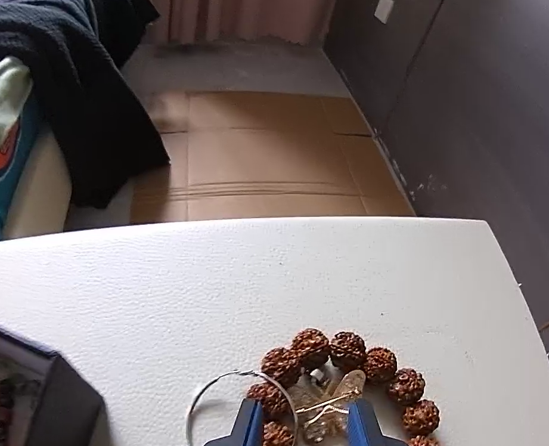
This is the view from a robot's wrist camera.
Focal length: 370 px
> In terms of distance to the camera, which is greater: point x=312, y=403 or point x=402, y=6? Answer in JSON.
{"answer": "point x=402, y=6"}
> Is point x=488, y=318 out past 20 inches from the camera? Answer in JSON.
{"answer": false}
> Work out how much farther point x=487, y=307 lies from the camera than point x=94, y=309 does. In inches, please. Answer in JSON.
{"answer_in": 1.3}
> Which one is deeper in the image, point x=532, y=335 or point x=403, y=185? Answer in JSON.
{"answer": "point x=403, y=185"}
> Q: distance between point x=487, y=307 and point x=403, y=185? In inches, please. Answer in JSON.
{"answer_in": 31.4}
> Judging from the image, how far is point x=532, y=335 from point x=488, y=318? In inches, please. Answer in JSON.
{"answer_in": 1.5}
